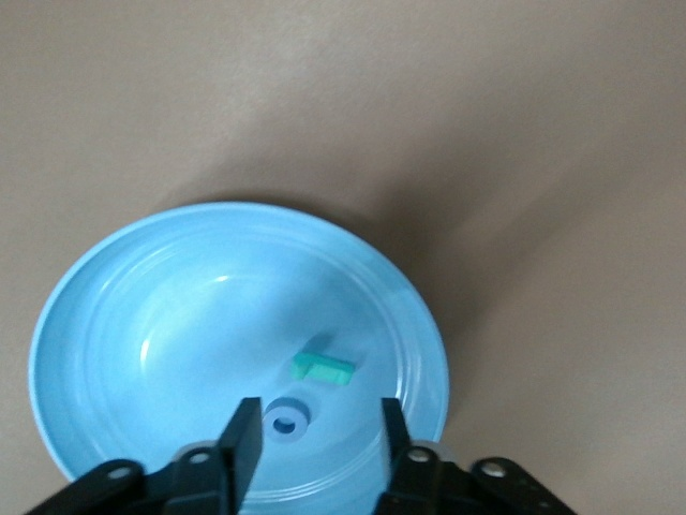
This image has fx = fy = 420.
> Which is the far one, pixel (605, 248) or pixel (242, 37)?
pixel (605, 248)
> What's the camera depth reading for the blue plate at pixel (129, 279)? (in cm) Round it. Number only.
19
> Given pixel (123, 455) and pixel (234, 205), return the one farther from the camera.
pixel (123, 455)
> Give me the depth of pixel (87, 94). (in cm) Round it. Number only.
18
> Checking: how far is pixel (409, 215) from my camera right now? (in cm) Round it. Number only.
20
